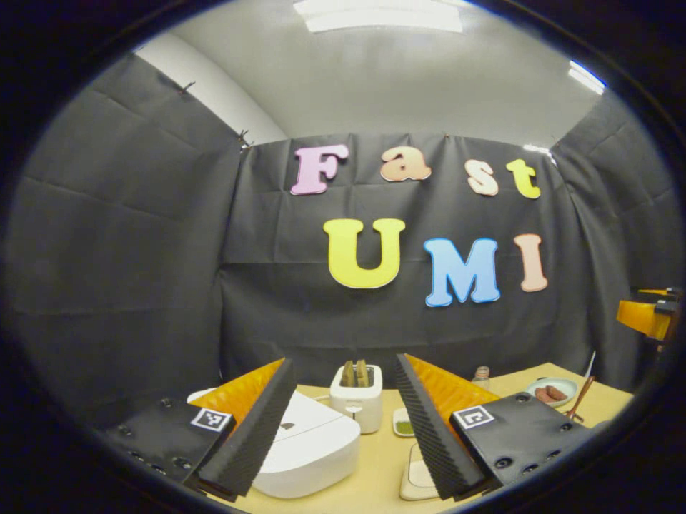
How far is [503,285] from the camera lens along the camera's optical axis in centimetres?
84.7

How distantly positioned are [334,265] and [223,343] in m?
0.688

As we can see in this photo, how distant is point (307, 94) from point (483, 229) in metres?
2.514

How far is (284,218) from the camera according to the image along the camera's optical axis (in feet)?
3.463

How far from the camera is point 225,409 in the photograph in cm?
7.3

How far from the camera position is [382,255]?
3.122ft

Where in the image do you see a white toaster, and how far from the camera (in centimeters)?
(356, 399), 41.1 centimeters

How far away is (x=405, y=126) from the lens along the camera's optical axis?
2447mm

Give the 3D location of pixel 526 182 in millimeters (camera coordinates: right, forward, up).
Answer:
(1072, 947, 504)

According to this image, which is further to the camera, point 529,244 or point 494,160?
point 494,160

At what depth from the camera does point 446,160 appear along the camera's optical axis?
3.426 ft

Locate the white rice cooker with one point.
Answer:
(309, 445)

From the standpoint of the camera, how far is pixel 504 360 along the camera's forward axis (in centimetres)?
74.8

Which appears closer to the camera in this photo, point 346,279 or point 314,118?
point 346,279

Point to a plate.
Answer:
[569,388]

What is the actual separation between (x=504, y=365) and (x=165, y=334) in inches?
58.04

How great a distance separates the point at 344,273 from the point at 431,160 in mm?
817

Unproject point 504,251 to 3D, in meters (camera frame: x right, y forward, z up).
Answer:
(0.762, 0.885, 0.032)

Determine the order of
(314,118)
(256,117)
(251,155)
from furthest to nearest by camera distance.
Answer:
(314,118), (256,117), (251,155)

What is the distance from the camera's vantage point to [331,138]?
3.863 feet
